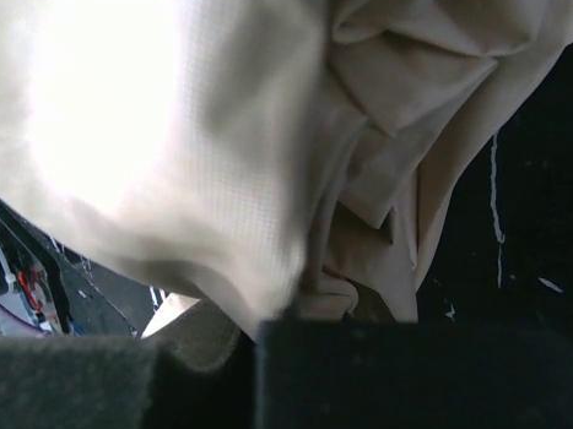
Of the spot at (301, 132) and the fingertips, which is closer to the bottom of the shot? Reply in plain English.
The fingertips are nearer the bottom of the shot than the spot at (301, 132).
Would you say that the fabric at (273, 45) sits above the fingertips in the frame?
Yes.
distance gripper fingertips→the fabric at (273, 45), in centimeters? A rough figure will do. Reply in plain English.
The gap from the gripper tips to the fabric at (273, 45) is around 9 centimeters.
